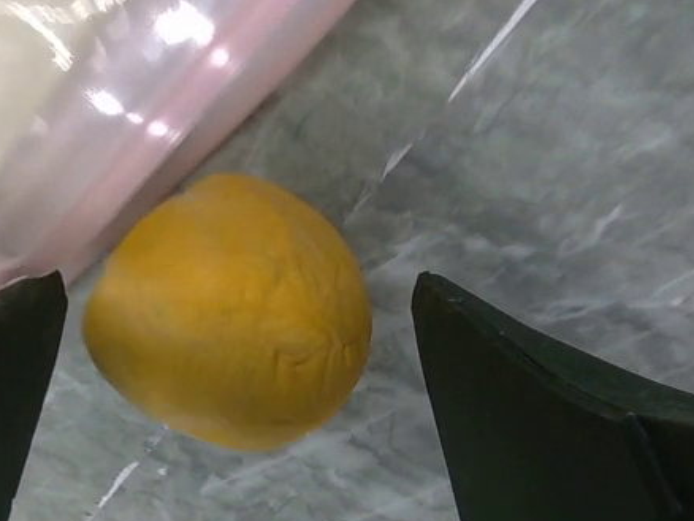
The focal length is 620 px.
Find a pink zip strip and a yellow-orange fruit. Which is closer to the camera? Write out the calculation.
Pink zip strip: pixel (276, 24), depth ≈ 15.7 cm
Yellow-orange fruit: pixel (230, 309), depth ≈ 11.8 cm
Comparison: 11.8 < 15.7
Closer to the camera: yellow-orange fruit
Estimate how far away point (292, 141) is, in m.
0.16
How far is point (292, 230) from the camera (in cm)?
12.9
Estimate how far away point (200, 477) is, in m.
0.19
